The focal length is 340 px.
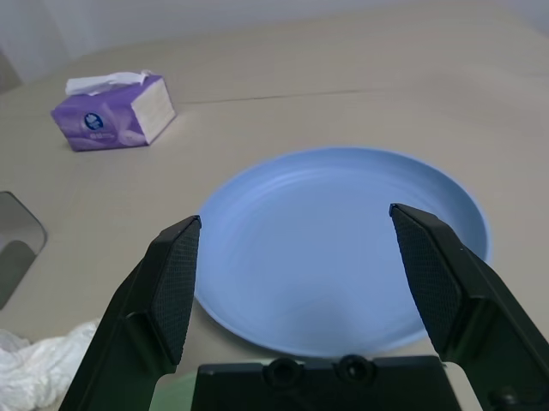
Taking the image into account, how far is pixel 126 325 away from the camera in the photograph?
7.7cm

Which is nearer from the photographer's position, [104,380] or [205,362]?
[104,380]

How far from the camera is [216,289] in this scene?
21.5 centimetres

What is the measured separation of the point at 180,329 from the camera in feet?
0.32

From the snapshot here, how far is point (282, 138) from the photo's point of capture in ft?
1.28

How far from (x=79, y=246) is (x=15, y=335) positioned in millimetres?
86

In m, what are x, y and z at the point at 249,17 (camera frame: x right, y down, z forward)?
(-0.062, -0.559, 0.990)

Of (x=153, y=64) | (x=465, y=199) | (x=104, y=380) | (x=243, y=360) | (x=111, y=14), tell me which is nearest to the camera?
(x=104, y=380)

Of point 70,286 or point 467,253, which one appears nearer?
point 467,253

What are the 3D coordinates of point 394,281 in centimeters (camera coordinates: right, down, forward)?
(7.3, 4.4, 19.8)

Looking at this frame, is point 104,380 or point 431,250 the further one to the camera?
point 431,250

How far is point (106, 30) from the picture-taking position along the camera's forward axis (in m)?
1.07

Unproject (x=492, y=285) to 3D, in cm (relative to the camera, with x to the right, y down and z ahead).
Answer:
(5.2, 1.9, 7.8)

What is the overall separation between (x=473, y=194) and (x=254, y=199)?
17.1 cm

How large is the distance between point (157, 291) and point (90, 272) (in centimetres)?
20.8

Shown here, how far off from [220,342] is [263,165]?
0.503 ft

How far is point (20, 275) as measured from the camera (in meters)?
0.27

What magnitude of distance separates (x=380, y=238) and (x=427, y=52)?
1.576 ft

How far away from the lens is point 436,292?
91 mm

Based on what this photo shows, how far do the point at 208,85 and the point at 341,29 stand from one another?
1.368 ft

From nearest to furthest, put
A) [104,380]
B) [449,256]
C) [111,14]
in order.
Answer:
1. [104,380]
2. [449,256]
3. [111,14]

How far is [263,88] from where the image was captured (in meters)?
0.55

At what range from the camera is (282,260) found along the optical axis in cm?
22.8
